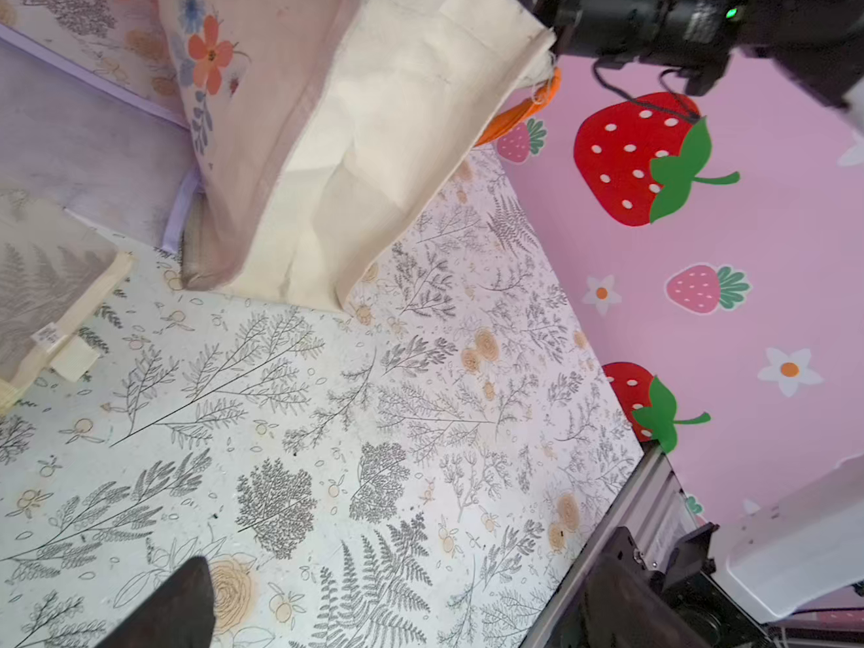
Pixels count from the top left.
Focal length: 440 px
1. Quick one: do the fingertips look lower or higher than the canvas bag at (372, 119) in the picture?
In the picture, the fingertips appear lower than the canvas bag at (372, 119).
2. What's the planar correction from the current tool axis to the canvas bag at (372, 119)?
Move the gripper 2.1 cm left and 7.1 cm up.
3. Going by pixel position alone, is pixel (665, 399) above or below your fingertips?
In the frame, pixel (665, 399) is above the fingertips.
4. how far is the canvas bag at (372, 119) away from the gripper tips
My estimate: 22.8 cm.
